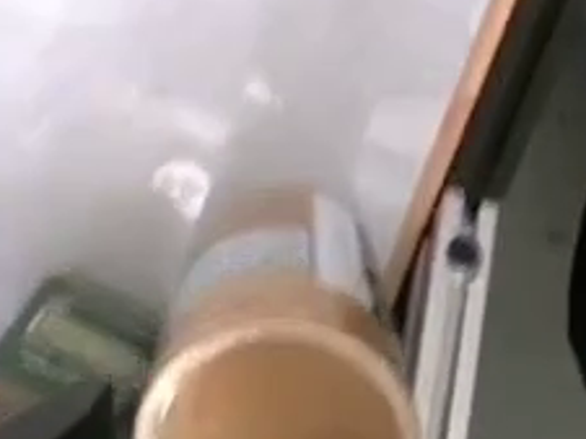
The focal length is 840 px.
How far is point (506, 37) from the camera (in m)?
0.247
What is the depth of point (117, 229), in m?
0.266
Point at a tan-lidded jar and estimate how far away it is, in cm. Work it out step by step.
Position in the image: (278, 427)
Edges: (163, 342), (415, 424)
Span in pixels = √((415 - 163)² + (424 - 342)²) = 265 px
Physical span ≈ 5.1 cm
Distance from the camera = focal length · physical span / span in pixels = 840 · 5.1 / 265 = 16.2 cm
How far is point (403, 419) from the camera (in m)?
0.163
